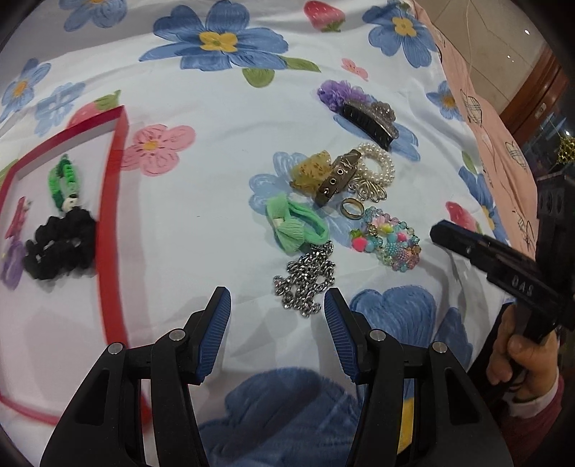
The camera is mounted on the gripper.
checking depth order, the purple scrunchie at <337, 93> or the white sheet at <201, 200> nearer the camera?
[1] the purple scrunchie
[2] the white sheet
2
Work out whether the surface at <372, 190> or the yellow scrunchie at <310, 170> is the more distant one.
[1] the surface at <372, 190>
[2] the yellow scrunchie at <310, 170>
1
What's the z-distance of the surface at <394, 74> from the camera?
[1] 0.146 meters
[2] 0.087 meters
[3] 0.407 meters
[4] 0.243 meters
3
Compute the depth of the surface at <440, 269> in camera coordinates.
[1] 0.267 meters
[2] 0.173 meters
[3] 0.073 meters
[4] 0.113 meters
2
